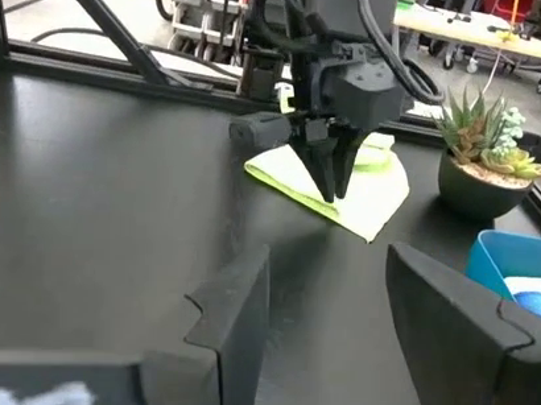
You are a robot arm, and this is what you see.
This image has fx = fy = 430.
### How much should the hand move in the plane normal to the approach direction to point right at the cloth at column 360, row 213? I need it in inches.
2.6 inches right, 5.0 inches down

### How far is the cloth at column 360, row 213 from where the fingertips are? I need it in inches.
about 13.6 inches

